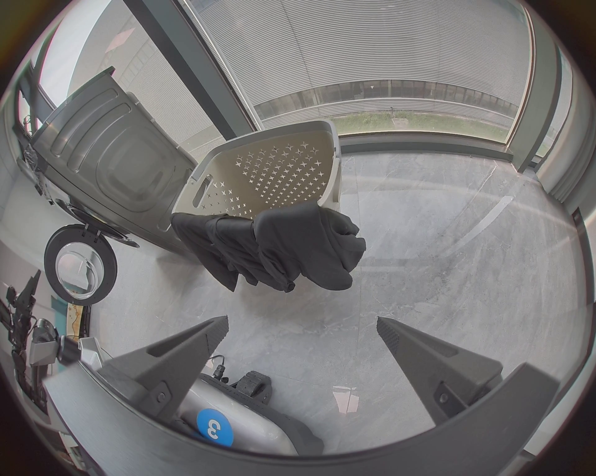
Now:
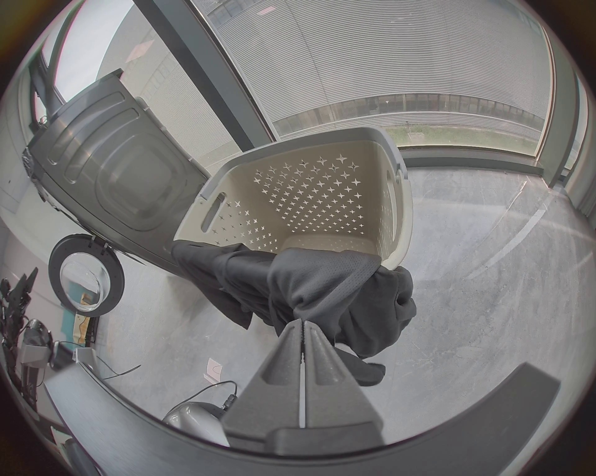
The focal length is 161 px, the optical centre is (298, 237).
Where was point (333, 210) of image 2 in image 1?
[302, 187]
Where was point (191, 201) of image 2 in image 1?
[181, 183]
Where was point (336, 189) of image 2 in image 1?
[303, 169]
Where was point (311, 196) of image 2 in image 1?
[283, 176]
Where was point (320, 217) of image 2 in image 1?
[292, 193]
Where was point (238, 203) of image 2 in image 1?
[223, 183]
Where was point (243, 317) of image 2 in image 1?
[229, 279]
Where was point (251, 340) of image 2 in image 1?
[238, 303]
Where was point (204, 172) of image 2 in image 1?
[190, 158]
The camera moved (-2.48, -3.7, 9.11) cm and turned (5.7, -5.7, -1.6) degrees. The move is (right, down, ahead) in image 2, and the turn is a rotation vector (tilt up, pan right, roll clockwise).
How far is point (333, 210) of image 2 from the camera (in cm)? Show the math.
In image 1: (302, 187)
Lens distortion: small
With the camera's turn undone = (302, 187) rotated by (-5.7, 5.7, 1.6) degrees = (319, 204)
Shift in x = 319 - 333 = -14 px
Pixels from centre = 319 - 298 = 21 px
Depth = (focal length * move right - pixels from centre * move ahead) / shift = (161 * (-2.48) - 21 * 9.11) / (-14) = (-399.28 - 191.31) / (-14) = -590.59 / (-14) = 42.2 cm
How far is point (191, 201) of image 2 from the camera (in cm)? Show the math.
In image 1: (181, 183)
Lens distortion: too large to triangulate
Depth by eye ≈ 52.1 cm
